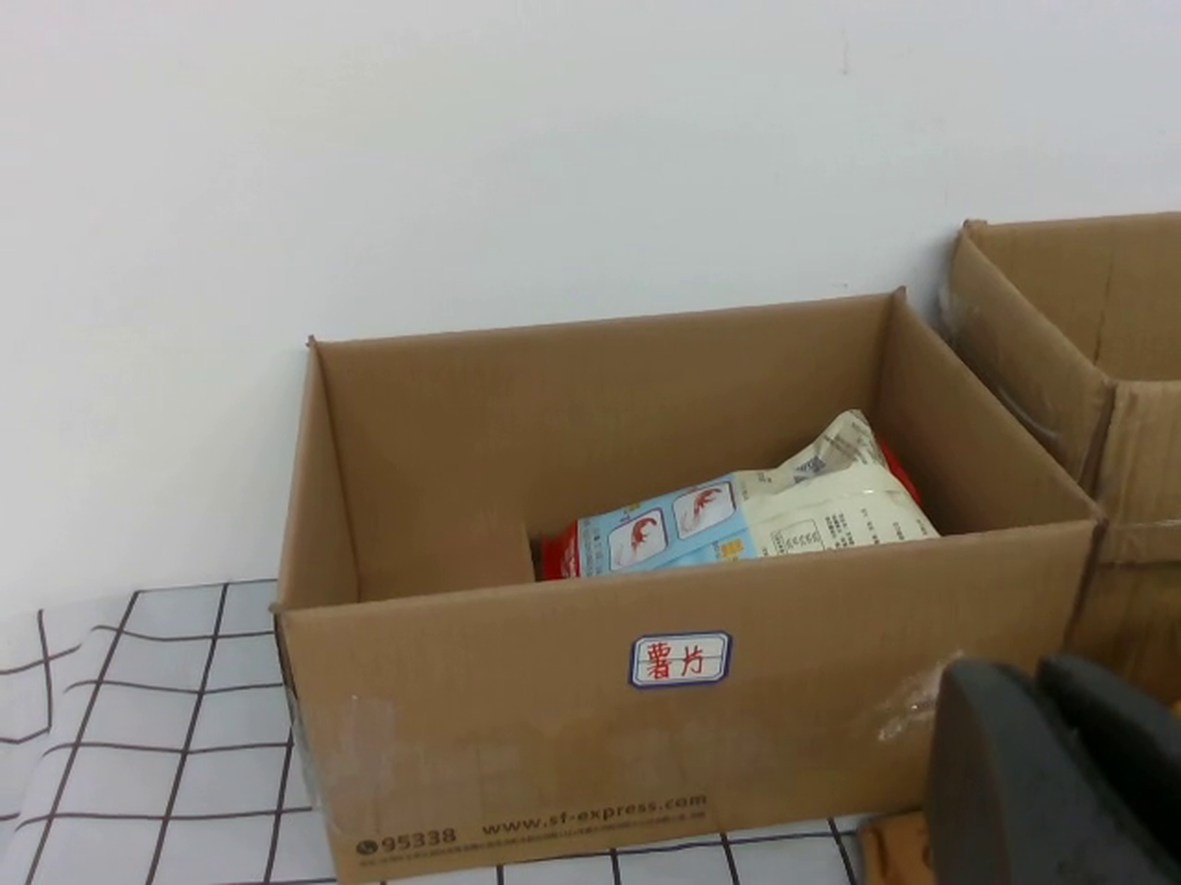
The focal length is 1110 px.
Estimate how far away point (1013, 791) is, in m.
0.085
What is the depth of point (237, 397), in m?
0.575
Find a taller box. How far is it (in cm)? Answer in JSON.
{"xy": [482, 729], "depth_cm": 41.9}
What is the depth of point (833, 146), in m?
0.553
